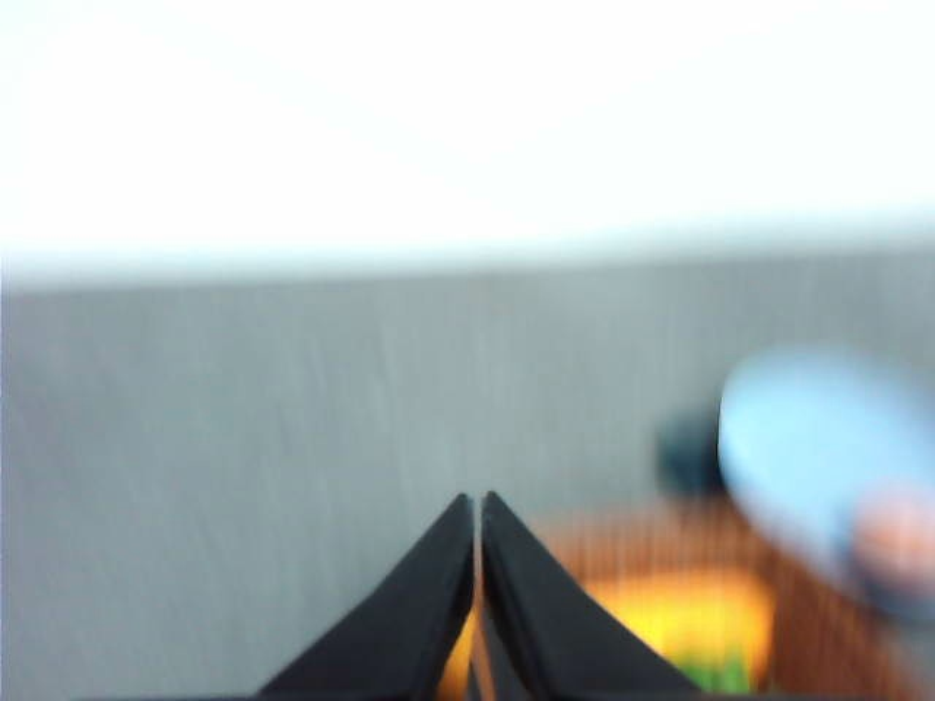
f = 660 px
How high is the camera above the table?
345 mm
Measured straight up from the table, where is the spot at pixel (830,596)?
58 mm
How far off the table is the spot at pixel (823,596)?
56 mm
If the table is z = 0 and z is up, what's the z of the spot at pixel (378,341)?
0 mm
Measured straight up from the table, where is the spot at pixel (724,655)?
45 mm
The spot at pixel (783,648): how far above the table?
21 mm
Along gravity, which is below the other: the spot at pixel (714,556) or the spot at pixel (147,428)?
the spot at pixel (147,428)
